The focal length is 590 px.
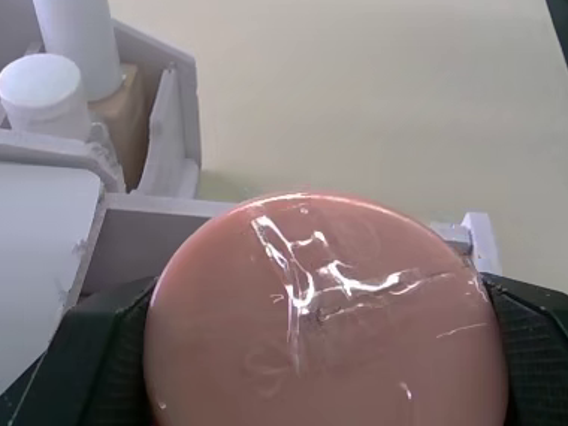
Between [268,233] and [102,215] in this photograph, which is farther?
[102,215]

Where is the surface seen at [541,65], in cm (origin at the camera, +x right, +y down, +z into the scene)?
(15.6, -9.0, 36.3)

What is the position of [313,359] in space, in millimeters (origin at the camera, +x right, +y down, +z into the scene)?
(4, 20, 80)

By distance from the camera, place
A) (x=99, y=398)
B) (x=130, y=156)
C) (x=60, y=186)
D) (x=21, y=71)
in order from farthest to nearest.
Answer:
(x=130, y=156) > (x=21, y=71) > (x=60, y=186) > (x=99, y=398)

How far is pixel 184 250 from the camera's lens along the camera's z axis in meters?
0.088

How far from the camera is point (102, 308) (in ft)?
0.256

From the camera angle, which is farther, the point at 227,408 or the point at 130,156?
the point at 130,156

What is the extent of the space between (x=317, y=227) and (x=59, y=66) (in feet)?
0.358

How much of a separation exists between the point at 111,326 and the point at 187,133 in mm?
196

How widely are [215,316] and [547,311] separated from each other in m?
0.043

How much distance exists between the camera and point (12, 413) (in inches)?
2.34

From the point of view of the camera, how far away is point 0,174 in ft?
0.415

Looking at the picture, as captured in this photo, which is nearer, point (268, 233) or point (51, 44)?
point (268, 233)

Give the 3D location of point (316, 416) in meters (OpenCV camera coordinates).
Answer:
(0.004, 0.027, 0.076)

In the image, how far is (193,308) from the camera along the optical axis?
0.082 m

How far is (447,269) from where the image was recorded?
0.090 metres

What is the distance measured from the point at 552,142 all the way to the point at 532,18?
121mm

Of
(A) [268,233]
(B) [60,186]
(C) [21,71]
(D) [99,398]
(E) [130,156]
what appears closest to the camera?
(D) [99,398]

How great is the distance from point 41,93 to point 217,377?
11.2 centimetres

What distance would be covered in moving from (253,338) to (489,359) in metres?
0.034

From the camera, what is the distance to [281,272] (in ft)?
0.283

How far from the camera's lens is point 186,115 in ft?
0.837

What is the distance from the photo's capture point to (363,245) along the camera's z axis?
9.0cm
